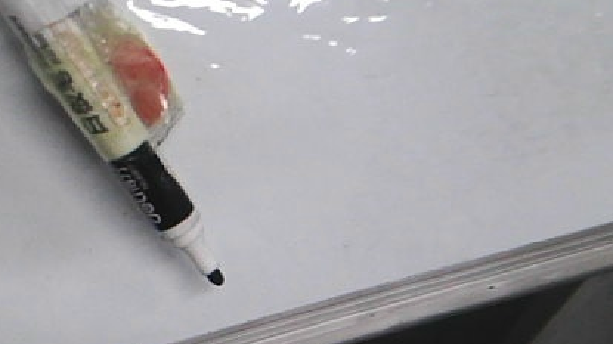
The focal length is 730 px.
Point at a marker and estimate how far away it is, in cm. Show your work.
Location: (65, 61)
Opposite edges: (56, 99), (107, 66)
Apparent size = √((107 − 56)² + (99 − 66)²) = 61 px
True size ≈ 1.6 cm
Depth = focal length × true size / apparent size = 730 × 1.6 / 61 = 19.1 cm
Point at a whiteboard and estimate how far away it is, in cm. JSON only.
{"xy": [436, 70], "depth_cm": 25.1}
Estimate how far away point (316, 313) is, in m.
0.270
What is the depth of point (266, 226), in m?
0.253
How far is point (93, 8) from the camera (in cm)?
20.1
